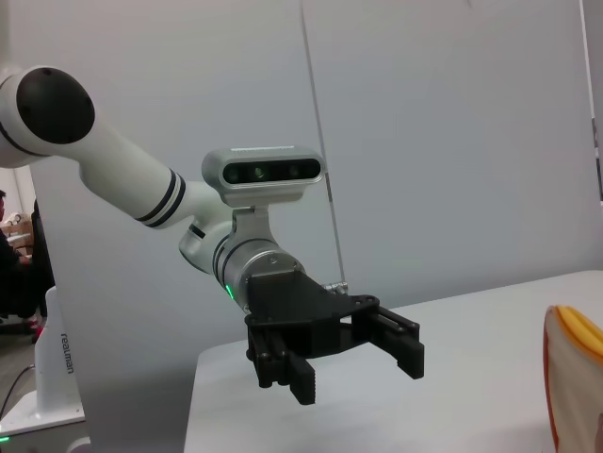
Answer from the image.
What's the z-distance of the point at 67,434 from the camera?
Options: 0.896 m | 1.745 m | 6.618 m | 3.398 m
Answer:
1.745 m
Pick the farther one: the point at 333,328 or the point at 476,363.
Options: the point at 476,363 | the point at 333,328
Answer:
the point at 476,363
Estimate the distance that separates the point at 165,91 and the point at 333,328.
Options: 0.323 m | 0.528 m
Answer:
0.528 m
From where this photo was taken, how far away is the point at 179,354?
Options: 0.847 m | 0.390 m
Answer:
0.847 m
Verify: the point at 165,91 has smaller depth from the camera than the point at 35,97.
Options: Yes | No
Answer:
No
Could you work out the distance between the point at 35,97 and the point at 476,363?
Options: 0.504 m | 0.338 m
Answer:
0.504 m
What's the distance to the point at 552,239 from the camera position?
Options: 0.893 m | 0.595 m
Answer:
0.893 m
